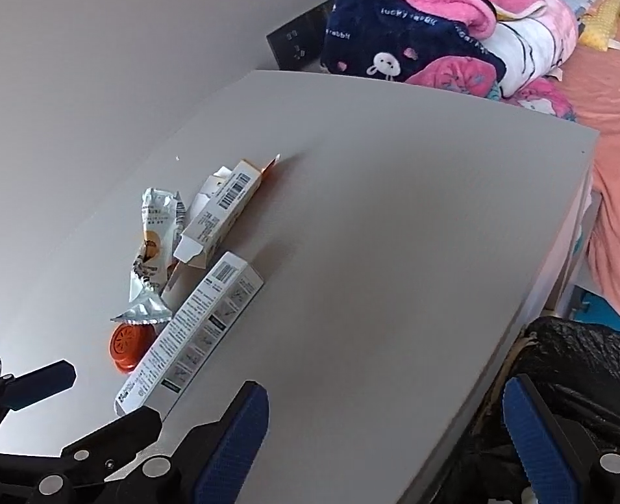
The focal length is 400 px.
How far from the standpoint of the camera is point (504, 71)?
0.502 metres

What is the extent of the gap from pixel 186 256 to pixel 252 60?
41.1 centimetres

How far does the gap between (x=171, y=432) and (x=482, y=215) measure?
0.887ft

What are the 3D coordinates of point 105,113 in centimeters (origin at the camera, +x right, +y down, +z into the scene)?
(-27.2, -17.9, 44.9)

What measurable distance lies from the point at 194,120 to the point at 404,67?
0.306 m

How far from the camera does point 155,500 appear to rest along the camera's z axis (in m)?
0.064

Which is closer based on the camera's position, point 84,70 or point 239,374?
point 239,374

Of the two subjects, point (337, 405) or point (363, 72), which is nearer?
point (337, 405)

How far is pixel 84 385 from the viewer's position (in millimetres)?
309

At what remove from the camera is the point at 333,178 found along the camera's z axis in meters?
0.342

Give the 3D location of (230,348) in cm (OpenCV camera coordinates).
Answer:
(-5.8, 6.7, 27.3)

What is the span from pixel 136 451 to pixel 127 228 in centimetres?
33.1

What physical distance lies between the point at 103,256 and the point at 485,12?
58.0cm

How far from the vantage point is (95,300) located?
37.3cm

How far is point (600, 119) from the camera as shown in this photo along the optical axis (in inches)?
24.76

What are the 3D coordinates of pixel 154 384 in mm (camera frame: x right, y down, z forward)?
(-109, 86, 247)

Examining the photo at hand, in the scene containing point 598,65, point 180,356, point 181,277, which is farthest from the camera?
point 598,65

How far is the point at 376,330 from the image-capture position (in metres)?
0.241

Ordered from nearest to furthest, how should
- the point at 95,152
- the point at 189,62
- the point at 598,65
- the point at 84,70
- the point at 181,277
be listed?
the point at 181,277 < the point at 84,70 < the point at 95,152 < the point at 189,62 < the point at 598,65

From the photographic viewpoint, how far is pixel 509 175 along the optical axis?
27.7cm

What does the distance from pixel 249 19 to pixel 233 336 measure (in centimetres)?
48.9

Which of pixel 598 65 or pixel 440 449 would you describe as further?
pixel 598 65

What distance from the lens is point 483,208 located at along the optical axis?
26.7 centimetres
